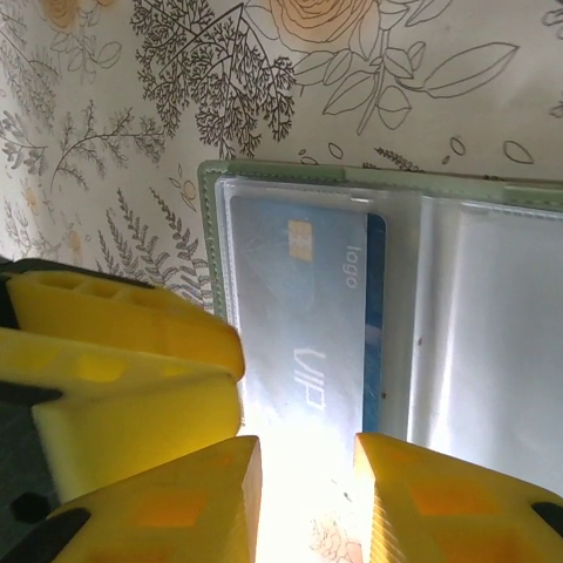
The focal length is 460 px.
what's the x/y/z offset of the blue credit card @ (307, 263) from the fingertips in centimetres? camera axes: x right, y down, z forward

(0.0, -4.1, 3.5)

